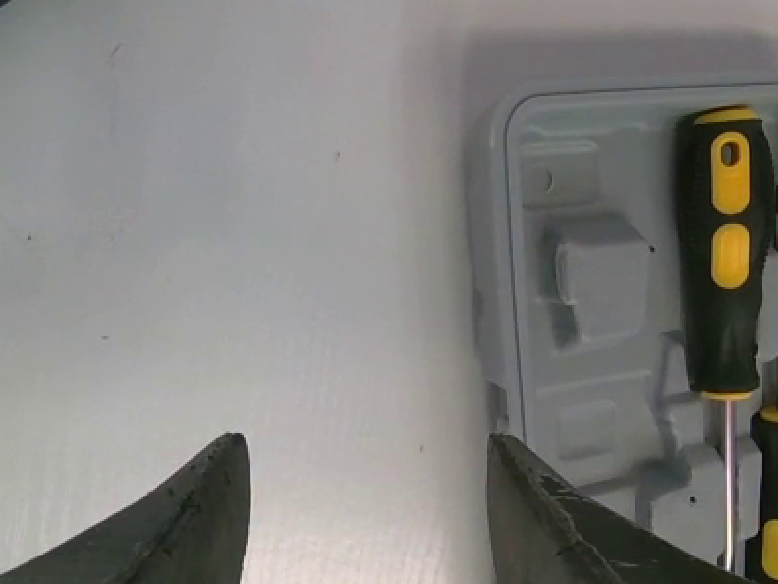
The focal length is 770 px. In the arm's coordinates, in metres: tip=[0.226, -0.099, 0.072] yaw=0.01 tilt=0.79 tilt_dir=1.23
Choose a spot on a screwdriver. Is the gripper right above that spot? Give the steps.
Screwdriver: pixel (727, 160)
Spot straight below the gripper: (295, 397)
Offset right in the image ≈ 0.120 m
Offset up in the image ≈ 0.063 m
Image right, in the arm's axes = (cos(yaw), sin(yaw)) = (cos(0.01), sin(0.01)) = (1.000, 0.010)
Image up, in the arm's axes = (-sin(yaw), cos(yaw)) = (-0.010, 1.000)
Move = offset right × image right + offset up × image up = 0.120 × (1.000, 0.010) + 0.063 × (-0.010, 1.000) = (0.119, 0.064) m
Target = tip + move = (0.226, -0.099) + (0.119, 0.064) = (0.345, -0.035) m
Distance to move = √(0.119² + 0.064²) = 0.135 m
Lined up (within 0.02 m)? 0.135 ≥ 0.02, so no
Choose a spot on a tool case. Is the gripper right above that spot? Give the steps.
Tool case: pixel (570, 160)
Spot straight below the gripper: (295, 397)
Offset right in the image ≈ 0.082 m
Offset up in the image ≈ 0.064 m
Image right, in the arm's axes = (cos(yaw), sin(yaw)) = (cos(0.01), sin(0.01)) = (1.000, 0.010)
Image up, in the arm's axes = (-sin(yaw), cos(yaw)) = (-0.010, 1.000)
Move = offset right × image right + offset up × image up = 0.082 × (1.000, 0.010) + 0.064 × (-0.010, 1.000) = (0.081, 0.065) m
Target = tip + move = (0.226, -0.099) + (0.081, 0.065) = (0.307, -0.034) m
Distance to move = √(0.081² + 0.065²) = 0.104 m
Lined up (within 0.02 m)? 0.104 ≥ 0.02, so no
